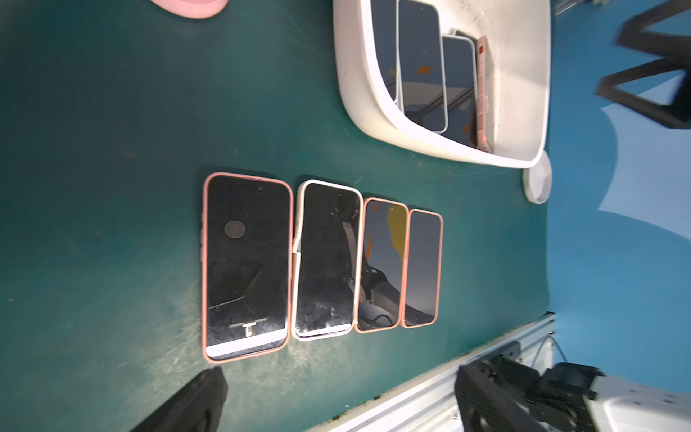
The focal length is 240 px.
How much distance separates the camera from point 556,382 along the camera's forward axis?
1.164 feet

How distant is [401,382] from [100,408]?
30.9 centimetres

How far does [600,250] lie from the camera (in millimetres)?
536

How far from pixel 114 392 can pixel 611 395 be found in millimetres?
536

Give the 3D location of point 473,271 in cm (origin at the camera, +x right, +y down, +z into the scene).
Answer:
(22.7, 6.7, 41.6)

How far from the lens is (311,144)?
0.813 ft

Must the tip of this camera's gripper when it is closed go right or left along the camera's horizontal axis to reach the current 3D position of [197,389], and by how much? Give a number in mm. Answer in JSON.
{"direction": "left", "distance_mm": 46}

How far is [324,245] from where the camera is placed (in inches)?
10.00

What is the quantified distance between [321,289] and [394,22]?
0.282 m

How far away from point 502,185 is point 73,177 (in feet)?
1.881

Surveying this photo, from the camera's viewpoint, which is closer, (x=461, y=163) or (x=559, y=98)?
(x=461, y=163)

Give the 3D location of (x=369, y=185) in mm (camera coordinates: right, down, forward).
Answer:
(33, -50, 290)

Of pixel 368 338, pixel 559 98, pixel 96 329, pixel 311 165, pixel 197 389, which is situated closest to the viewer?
pixel 197 389

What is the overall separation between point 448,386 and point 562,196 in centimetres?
50.9

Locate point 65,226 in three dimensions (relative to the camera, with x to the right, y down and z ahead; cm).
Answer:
(-18.0, -0.3, 15.7)

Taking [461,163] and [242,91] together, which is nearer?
[242,91]

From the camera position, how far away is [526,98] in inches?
14.63

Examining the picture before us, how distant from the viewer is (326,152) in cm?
25.8

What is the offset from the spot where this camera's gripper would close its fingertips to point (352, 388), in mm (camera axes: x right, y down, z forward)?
(13, 125, 192)

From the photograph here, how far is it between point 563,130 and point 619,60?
0.137 metres

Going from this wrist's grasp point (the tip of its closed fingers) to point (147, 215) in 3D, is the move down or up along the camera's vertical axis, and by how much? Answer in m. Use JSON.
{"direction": "up", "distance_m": 0.061}

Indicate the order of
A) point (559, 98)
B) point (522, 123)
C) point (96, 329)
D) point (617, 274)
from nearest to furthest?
1. point (96, 329)
2. point (522, 123)
3. point (617, 274)
4. point (559, 98)

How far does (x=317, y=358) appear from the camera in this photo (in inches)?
10.24

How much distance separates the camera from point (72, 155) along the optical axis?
15.8 cm

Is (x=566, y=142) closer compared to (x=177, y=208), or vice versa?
(x=177, y=208)

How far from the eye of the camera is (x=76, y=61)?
0.157 meters

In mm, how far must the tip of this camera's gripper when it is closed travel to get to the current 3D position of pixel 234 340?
152
